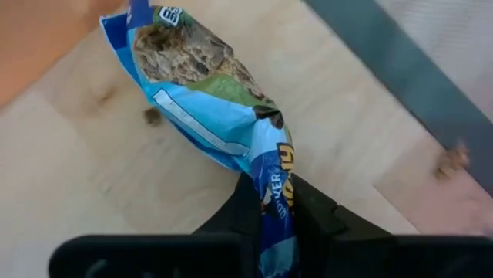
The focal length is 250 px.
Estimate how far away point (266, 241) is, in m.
0.079
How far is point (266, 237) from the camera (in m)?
0.079
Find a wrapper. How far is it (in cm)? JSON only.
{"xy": [186, 69], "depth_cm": 9.5}
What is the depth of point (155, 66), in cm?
9.6
